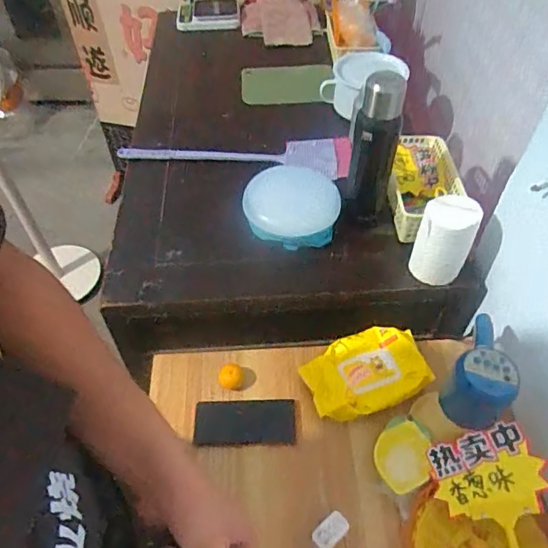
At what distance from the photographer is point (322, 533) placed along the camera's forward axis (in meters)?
0.66

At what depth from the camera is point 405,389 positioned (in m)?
0.80

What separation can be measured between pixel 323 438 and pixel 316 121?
0.91 m

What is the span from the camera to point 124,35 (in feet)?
6.03

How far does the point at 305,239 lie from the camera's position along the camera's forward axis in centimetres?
88.4

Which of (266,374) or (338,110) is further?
(338,110)

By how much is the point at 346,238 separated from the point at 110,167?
1.87 metres

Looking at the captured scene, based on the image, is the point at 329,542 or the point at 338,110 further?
the point at 338,110

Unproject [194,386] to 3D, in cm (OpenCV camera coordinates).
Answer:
(-13.8, 19.5, 85.7)

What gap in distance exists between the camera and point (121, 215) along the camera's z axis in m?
1.02

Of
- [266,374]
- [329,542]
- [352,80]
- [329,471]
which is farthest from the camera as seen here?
[352,80]

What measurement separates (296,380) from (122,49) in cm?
157.7

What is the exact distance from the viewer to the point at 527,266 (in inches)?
31.50

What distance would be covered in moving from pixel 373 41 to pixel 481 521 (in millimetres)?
1093

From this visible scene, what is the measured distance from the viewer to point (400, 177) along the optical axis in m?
1.01

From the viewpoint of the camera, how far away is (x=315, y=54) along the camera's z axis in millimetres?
1472

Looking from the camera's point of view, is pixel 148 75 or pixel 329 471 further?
pixel 148 75

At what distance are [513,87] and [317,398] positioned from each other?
3.095ft

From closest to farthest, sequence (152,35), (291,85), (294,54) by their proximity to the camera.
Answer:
(291,85) → (294,54) → (152,35)

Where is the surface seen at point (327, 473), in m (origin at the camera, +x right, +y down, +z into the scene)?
(0.082, 0.307, 0.758)

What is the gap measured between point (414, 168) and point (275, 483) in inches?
26.35

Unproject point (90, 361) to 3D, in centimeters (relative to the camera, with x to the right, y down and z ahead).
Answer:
(-16.6, 7.9, 44.9)

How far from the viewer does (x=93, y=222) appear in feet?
7.67
